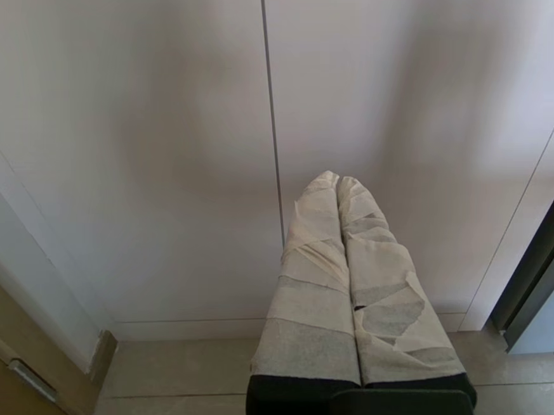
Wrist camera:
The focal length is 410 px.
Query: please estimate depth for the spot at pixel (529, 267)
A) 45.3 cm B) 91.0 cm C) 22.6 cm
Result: B) 91.0 cm
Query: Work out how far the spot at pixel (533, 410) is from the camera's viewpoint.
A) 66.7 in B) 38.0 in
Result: B) 38.0 in
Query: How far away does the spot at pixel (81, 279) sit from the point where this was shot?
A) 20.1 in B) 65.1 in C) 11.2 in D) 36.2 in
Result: D) 36.2 in
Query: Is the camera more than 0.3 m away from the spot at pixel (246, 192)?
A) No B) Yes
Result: B) Yes
